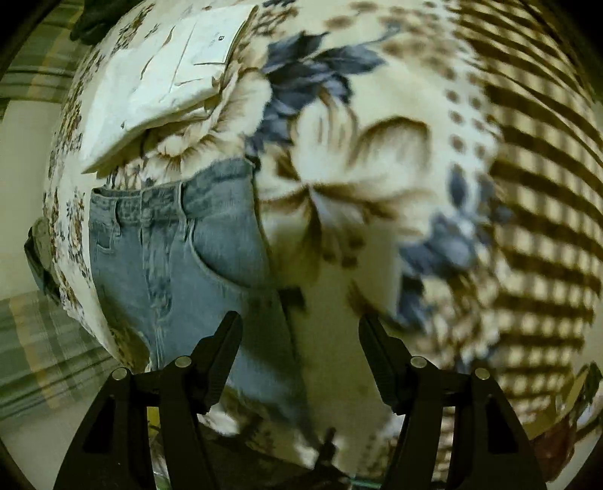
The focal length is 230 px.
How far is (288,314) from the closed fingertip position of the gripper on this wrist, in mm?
24

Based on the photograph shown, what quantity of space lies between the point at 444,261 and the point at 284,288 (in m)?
0.10

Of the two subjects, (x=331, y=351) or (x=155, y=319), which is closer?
(x=331, y=351)

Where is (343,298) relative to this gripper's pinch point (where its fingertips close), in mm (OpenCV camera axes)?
(25, -11, 6)

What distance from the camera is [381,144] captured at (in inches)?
4.51

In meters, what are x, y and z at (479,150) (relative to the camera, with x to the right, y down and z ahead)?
(0.102, -0.060, 0.092)

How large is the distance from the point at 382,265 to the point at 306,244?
47mm

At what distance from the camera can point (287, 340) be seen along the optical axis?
15.3cm

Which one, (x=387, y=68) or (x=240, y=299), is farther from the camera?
(x=240, y=299)

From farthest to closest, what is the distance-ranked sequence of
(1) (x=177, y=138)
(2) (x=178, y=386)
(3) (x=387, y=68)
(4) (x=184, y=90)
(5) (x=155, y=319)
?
1. (5) (x=155, y=319)
2. (1) (x=177, y=138)
3. (4) (x=184, y=90)
4. (3) (x=387, y=68)
5. (2) (x=178, y=386)

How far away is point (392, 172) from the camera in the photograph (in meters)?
0.12

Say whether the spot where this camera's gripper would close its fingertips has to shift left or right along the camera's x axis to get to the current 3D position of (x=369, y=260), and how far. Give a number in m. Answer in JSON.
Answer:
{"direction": "right", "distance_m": 0.038}

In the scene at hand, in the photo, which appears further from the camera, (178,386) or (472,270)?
(472,270)

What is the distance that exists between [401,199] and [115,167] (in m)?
0.36

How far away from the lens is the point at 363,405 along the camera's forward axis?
0.14 m

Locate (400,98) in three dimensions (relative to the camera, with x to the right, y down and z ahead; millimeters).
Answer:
(59, -93, 105)

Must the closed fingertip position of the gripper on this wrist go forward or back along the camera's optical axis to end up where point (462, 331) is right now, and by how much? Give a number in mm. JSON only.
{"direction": "back", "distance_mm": 20}

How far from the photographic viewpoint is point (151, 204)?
19.0 centimetres

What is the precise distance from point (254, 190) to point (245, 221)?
0.071ft

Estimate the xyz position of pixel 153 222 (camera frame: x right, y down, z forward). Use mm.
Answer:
(-143, -33, 194)

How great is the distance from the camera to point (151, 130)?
0.647ft

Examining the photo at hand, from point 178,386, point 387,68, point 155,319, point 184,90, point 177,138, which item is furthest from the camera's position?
point 155,319

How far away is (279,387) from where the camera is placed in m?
0.16

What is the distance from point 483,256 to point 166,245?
9.57 inches

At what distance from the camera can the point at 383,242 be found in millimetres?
123

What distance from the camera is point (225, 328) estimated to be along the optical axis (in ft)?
0.34

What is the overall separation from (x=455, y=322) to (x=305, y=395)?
12.0 cm
